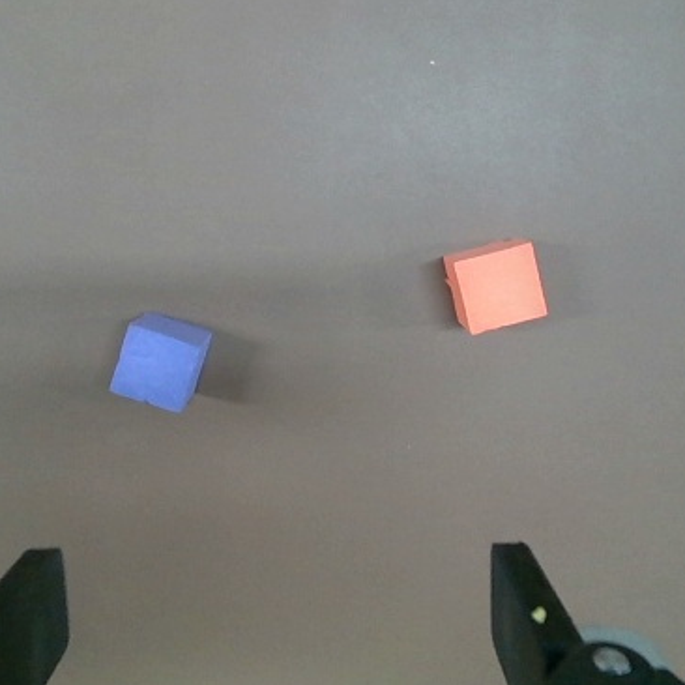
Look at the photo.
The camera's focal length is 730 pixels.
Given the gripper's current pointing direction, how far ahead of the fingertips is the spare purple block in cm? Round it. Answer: Looking down the gripper's axis, the fingertips are behind the spare purple block by 41 centimeters.
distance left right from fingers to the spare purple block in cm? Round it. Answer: I need to move sideways to line up with the spare purple block, and the move is 12 centimeters to the left.
